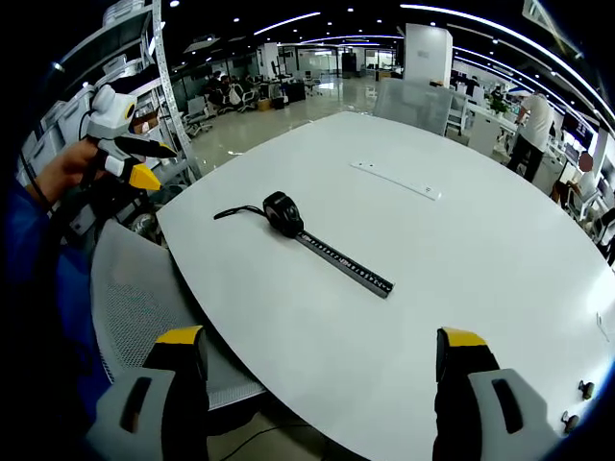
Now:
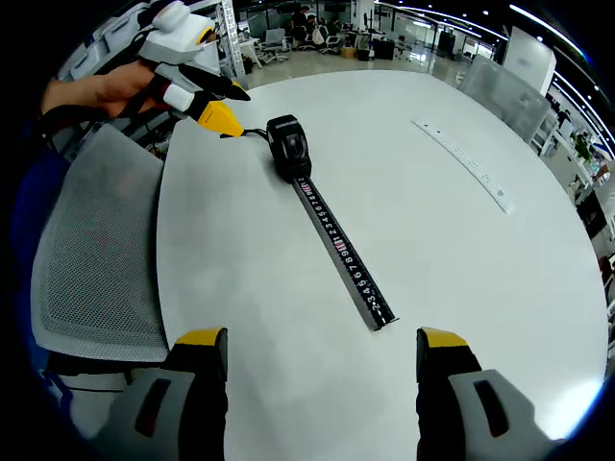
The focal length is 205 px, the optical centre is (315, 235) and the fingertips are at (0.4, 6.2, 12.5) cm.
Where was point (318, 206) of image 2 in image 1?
[319, 246]
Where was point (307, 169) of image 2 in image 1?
[301, 225]
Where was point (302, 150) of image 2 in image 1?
[297, 214]
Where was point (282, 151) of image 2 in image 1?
[285, 218]
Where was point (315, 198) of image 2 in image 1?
[315, 241]
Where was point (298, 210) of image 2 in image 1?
[307, 253]
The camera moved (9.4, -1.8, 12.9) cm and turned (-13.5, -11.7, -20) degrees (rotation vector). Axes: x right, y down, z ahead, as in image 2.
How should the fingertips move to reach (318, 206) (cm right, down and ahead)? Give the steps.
In image 1: (319, 246)
Lens distortion: small
Corrected for the turn = (319, 246) rotated by (13.5, 11.7, 20) degrees = (366, 206)
Shift in x = 366 - 318 = 48 px
Pixels from centre = 366 - 315 = 51 px
Depth = (focal length * move right - pixels from centre * move ahead) / shift = (205 * 9.4 - 51 * 12.9) / 48 = (1927 - 657.9) / 48 = 1269.1 / 48 = 26.4 cm
Right of the camera = (x - centre x) * depth / focal length = (318 - 315) * 26.4 / 205 = 0.4 cm
Down from the camera = (y - centre y) * depth / focal length = (206 - 235) * 26.4 / 205 = -3.7 cm
From the fingertips = (right, down, depth) - fingertips = (0.4, -3.7, 26.4) - (0.4, 6.2, 12.5) = (0.0, -9.9, 13.9) cm
Between the fingers? no
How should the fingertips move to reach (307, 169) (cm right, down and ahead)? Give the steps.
In image 1: (301, 225)
Lens distortion: small
Corrected for the turn = (301, 225) rotated by (13.5, 11.7, 20) degrees = (356, 179)
Shift in x = 356 - 307 = 49 px
Pixels from centre = 356 - 315 = 41 px
Depth = (focal length * move right - pixels from centre * move ahead) / shift = (205 * 9.4 - 41 * 12.9) / 49 = (1927 - 528.9) / 49 = 1398.1 / 49 = 28.5 cm
Right of the camera ≈ -1.1 cm
Down from the camera ≈ -9.6 cm
From the fingertips = (right, down, depth) - fingertips = (-1.1, -9.6, 28.5) - (0.4, 6.2, 12.5) = (-1.5, -15.8, 16.0) cm
Between the fingers? no
